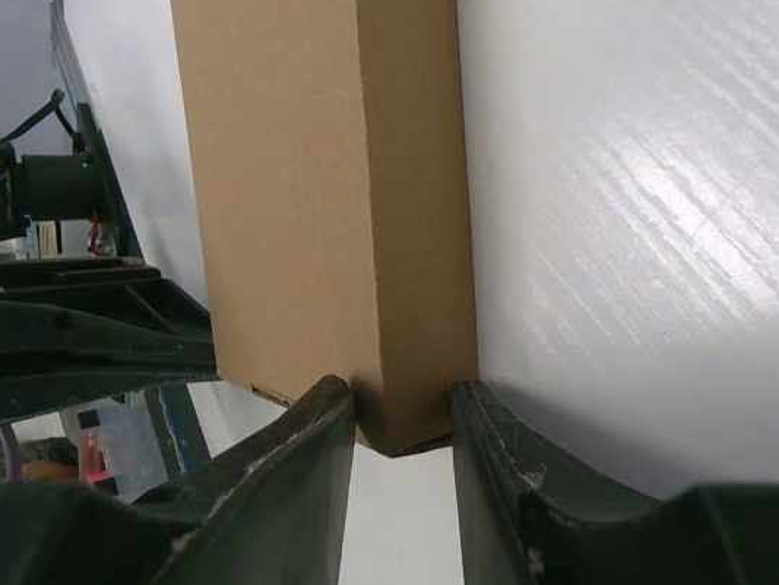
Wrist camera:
Question: how far in front of the tool tip is the box at x=316, y=160, along the approach
Answer: Around 1.9 inches forward.

Question: If you want to line up with the box at x=316, y=160, is it a left or a right move?
Answer: That's left.

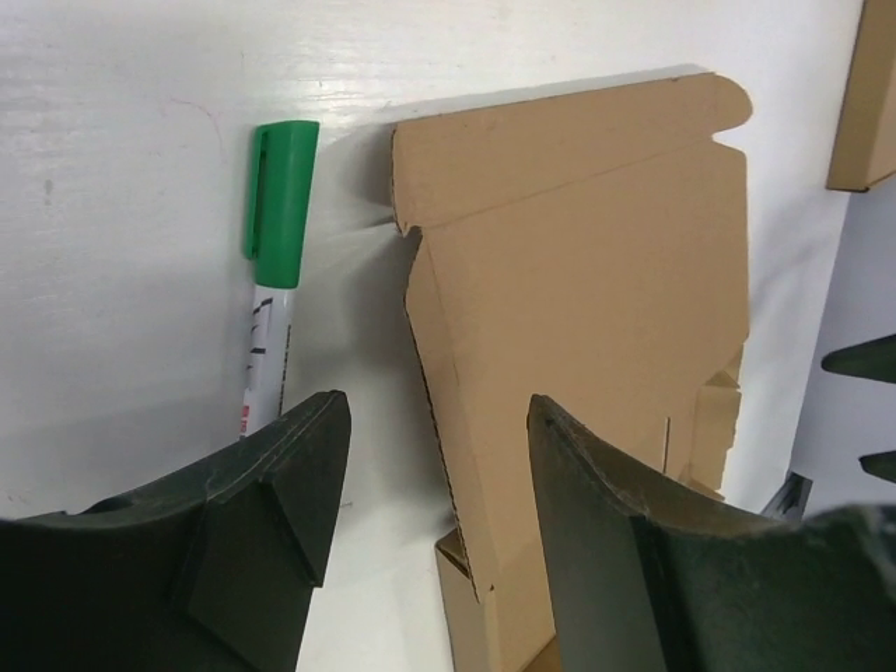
Question: how far in front of the tool tip is the white marker at x=277, y=279, along the approach
Answer: Around 0.6 inches forward.

Question: If you want to line up with the white marker at x=277, y=279, is it a left or a right move?
Answer: That's left.

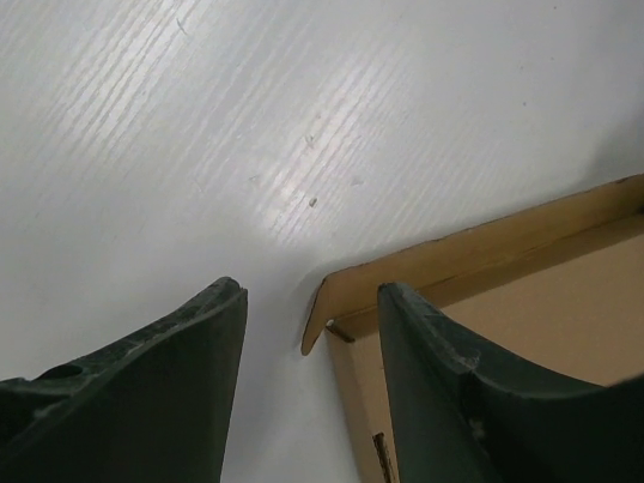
Question: how far in front of the tool tip is the box at x=584, y=295, along the approach
Answer: Around 1.3 inches forward.

Question: If you want to line up with the box at x=584, y=295, is it a left or a right move?
Answer: That's right.

